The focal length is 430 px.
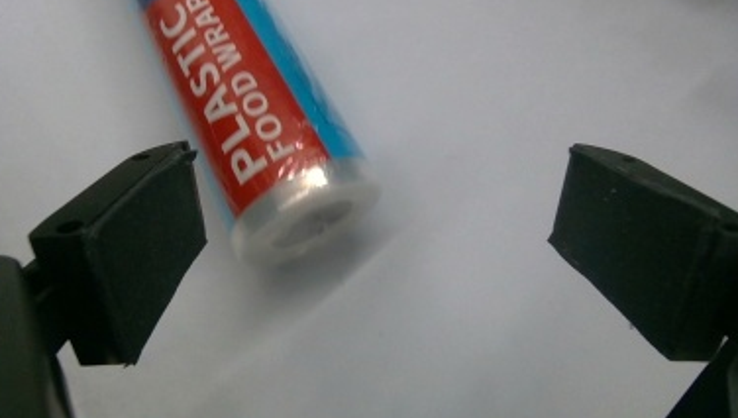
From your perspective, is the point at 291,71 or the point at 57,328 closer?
the point at 57,328

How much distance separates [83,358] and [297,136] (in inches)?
3.56

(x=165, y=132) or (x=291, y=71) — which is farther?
(x=165, y=132)

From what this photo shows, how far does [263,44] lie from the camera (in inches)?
6.08

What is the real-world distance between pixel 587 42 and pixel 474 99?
0.087m

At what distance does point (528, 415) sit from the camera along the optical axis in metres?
0.171

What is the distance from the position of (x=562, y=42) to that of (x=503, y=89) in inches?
2.16

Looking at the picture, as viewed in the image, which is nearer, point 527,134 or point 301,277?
point 301,277

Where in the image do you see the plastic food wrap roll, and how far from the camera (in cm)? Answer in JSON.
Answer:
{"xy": [271, 165], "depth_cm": 13.8}

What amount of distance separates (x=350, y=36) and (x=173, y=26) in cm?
10.3

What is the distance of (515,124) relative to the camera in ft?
0.733

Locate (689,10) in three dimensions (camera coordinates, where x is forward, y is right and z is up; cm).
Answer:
(27.1, 20.2, 12.5)

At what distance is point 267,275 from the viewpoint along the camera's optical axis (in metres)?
0.180

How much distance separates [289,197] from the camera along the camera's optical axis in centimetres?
13.5

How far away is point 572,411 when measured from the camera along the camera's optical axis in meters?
0.173

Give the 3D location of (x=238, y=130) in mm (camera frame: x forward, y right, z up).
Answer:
(142, -44, 27)

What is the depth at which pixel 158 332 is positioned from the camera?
16.7 centimetres

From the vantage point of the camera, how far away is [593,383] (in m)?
0.178
